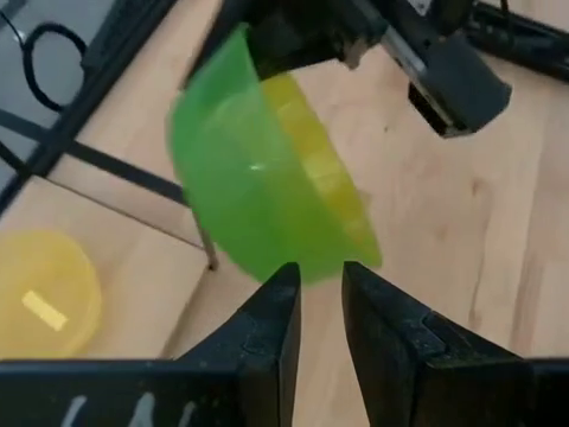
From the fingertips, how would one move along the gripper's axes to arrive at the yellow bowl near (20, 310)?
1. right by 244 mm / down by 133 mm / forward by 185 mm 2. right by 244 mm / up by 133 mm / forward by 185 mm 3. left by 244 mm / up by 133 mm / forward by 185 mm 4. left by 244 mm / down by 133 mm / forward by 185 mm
4. left by 244 mm / down by 133 mm / forward by 185 mm
